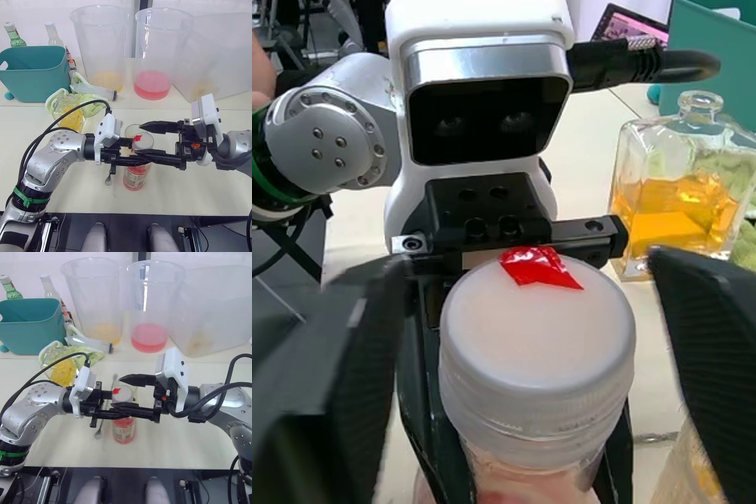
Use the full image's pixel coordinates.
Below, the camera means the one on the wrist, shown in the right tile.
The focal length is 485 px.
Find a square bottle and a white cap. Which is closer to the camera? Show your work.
Square bottle: at (686, 179), depth: about 34.4 cm
White cap: at (537, 315), depth: about 9.7 cm
Depths: 9.7 < 34.4
Closer to the camera: white cap
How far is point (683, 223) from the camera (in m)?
0.36
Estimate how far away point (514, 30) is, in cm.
11.7
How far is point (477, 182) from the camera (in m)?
0.15
